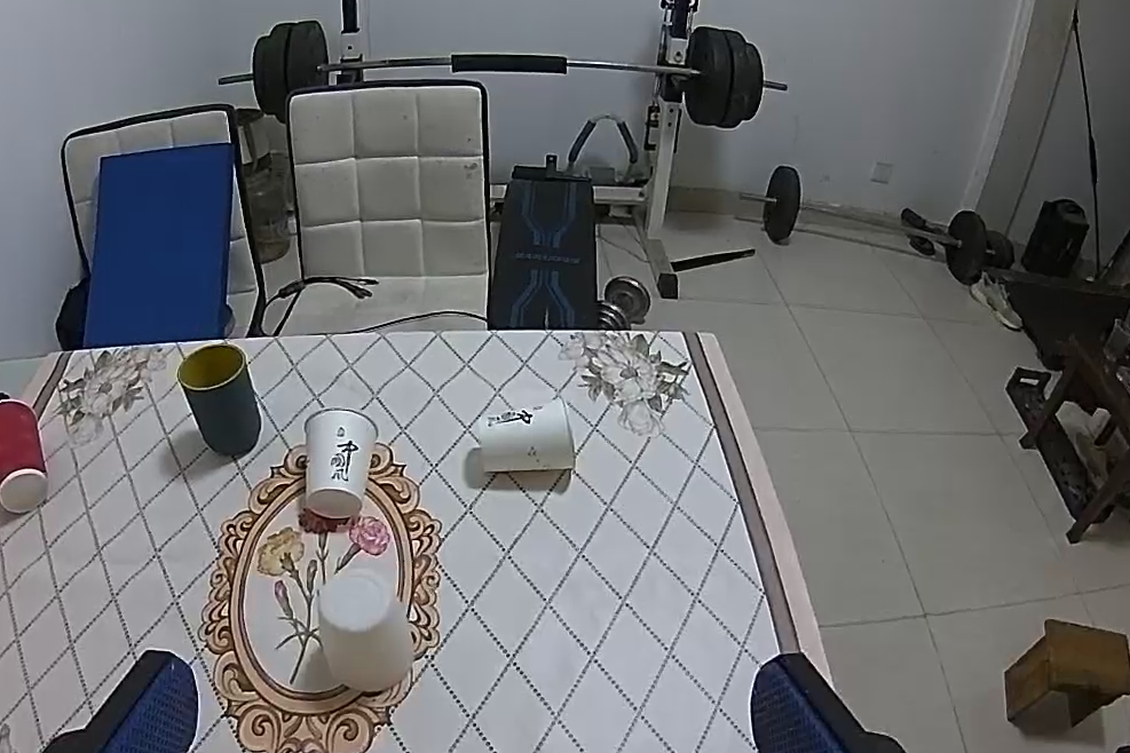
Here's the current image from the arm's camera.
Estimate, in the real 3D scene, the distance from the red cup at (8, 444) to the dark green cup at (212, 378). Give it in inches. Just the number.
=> 9.8
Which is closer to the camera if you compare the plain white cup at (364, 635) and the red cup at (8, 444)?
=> plain white cup
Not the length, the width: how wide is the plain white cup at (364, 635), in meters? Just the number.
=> 0.066
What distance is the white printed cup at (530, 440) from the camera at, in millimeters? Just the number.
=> 667
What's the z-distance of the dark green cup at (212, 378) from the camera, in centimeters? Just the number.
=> 69.8
